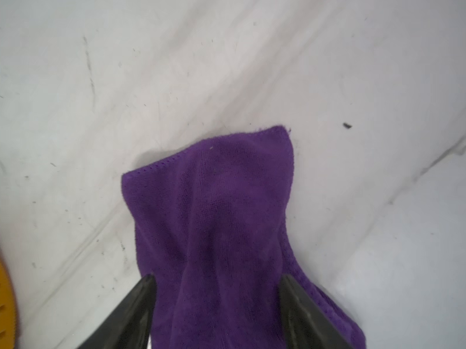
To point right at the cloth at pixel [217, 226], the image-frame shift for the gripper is up.
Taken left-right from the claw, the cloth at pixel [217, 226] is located 0.001 meters left.
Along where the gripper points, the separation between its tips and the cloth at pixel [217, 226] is 0.021 meters.
